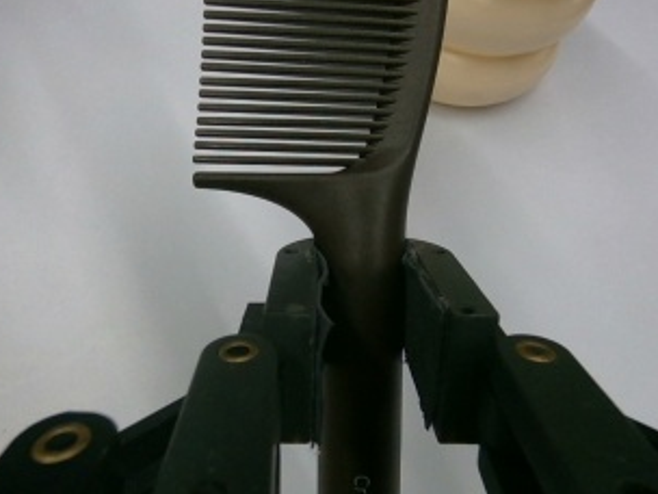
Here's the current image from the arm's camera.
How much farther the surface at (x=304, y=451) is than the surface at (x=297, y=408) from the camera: 92 mm.
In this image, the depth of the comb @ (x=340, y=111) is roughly 81 mm.
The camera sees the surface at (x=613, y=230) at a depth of 218 mm.
